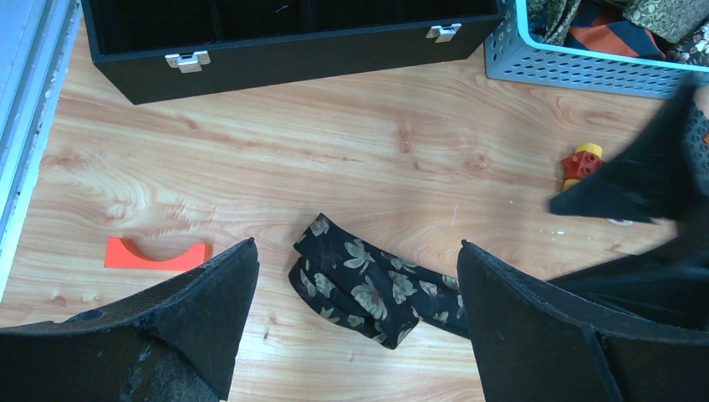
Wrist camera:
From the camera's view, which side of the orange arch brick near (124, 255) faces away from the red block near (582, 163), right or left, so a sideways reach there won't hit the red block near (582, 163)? Left.
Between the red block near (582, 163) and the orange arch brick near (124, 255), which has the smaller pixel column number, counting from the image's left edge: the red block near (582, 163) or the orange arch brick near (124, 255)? The orange arch brick.
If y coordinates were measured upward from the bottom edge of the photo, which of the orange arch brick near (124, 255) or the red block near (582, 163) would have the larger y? The red block.
